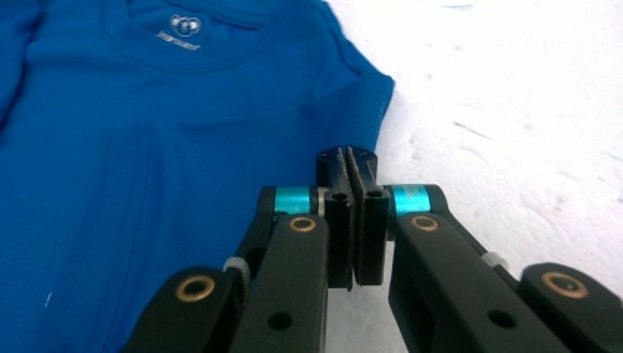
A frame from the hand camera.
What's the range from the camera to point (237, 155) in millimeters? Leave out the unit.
131

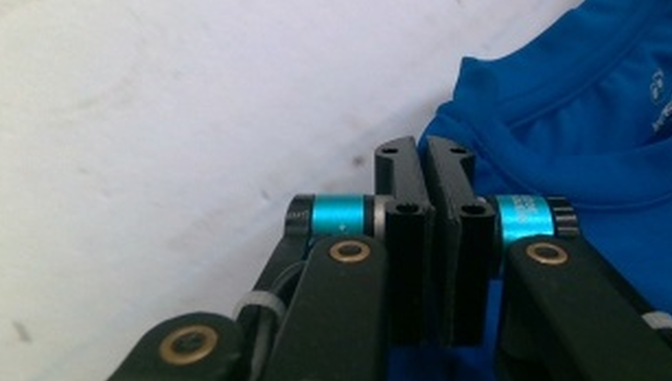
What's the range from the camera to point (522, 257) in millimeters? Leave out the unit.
72

